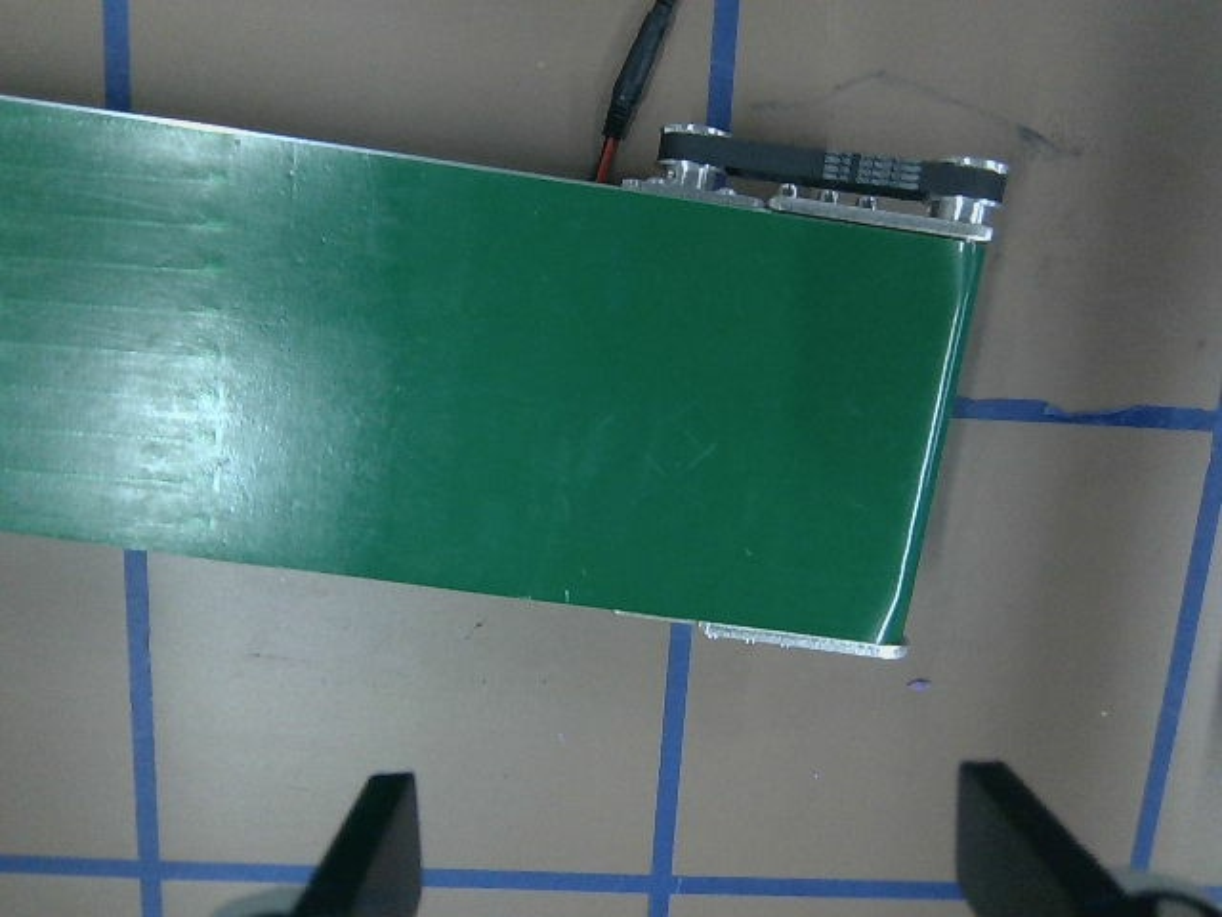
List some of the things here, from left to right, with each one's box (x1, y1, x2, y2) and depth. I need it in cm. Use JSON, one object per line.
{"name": "green conveyor belt", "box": [0, 99, 983, 644], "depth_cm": 31.0}
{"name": "black cable connector", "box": [596, 0, 676, 181], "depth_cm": 35.2}

